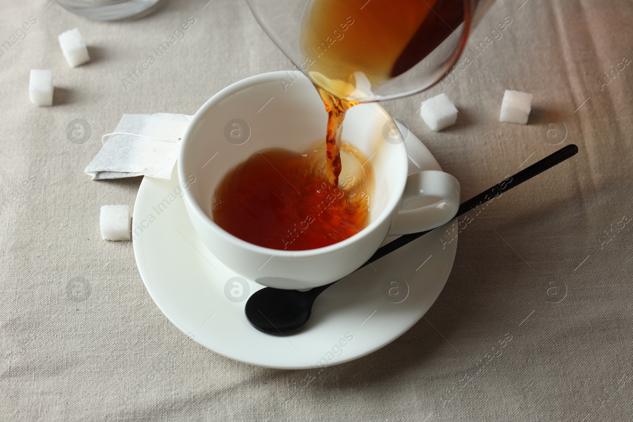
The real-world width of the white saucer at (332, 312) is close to 12.6 cm.
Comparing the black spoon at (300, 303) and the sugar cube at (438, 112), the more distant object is the sugar cube.
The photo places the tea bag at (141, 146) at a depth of 37.7 cm.
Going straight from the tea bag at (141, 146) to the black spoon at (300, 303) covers 11.9 cm.
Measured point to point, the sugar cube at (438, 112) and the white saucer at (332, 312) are 13.8 cm apart.
